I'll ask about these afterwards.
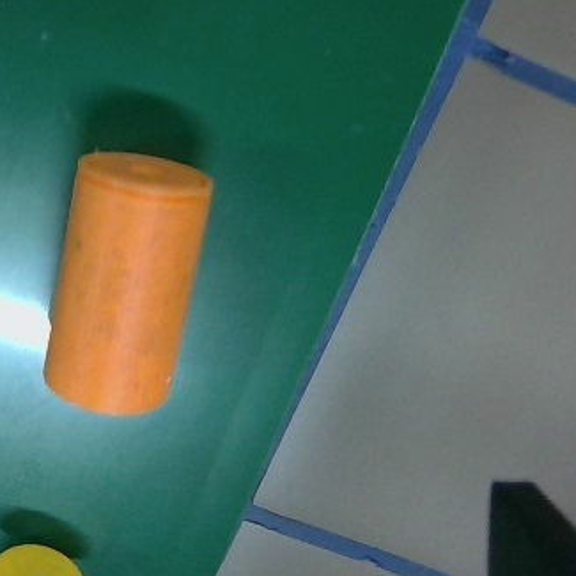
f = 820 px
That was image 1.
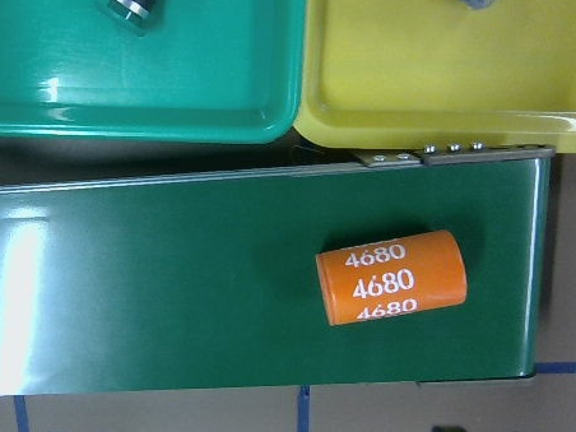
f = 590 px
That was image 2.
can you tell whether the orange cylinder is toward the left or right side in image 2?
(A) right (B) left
A
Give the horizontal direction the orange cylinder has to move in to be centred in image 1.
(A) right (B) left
A
